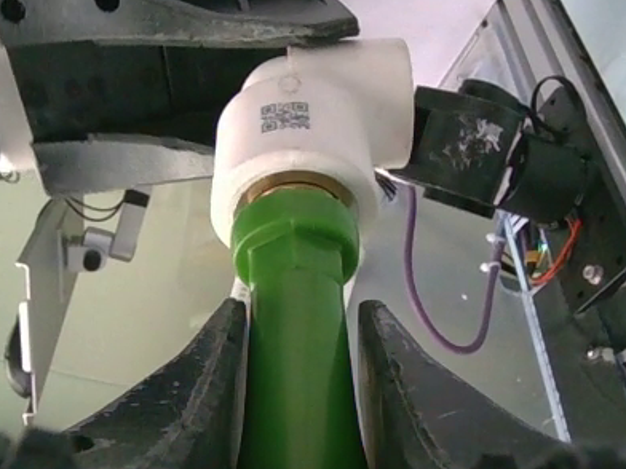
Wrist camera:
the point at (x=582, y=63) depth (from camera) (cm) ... 58.7
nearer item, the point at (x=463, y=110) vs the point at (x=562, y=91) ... point at (x=463, y=110)
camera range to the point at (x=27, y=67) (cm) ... 23.1
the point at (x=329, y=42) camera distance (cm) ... 17.9
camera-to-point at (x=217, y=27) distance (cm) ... 18.9
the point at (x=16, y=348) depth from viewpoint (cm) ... 71.1
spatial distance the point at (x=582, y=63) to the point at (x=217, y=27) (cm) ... 48.2
